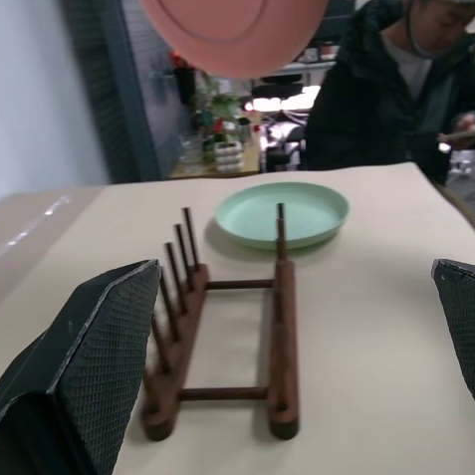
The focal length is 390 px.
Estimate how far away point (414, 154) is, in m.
1.048
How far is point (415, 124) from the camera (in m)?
1.006
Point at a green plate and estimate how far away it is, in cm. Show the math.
Location: (316, 211)
Endpoints: (216, 215), (347, 215)
Size in pixels = 347 - 216 = 131 px
Physical size: about 18.4 cm
Depth = focal length * physical size / size in pixels = 390 * 18.4 / 131 = 54.8 cm
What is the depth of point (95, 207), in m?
0.677
